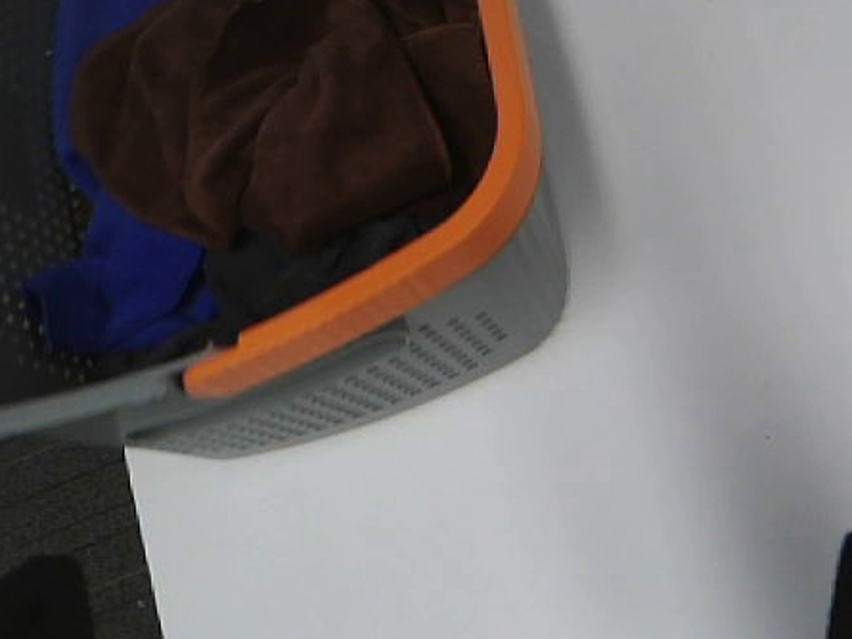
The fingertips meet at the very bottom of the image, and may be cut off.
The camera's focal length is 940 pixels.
Work out how much the end effector should move sideways and vertically to point at the towel @ <288, 110>.
=> Left 6.9 cm, up 2.9 cm.
does the gripper's pointing line pass within 5 cm of the darker cloth @ <320, 257>
=> No.
If I want the fingers aimed exactly at the grey basket @ <510, 167>, how do I shift them without going forward?
=> Right 2.0 cm, up 2.5 cm.
Determine how far the end effector tips are from the blue cloth @ <113, 301>.
=> 39.5 cm.
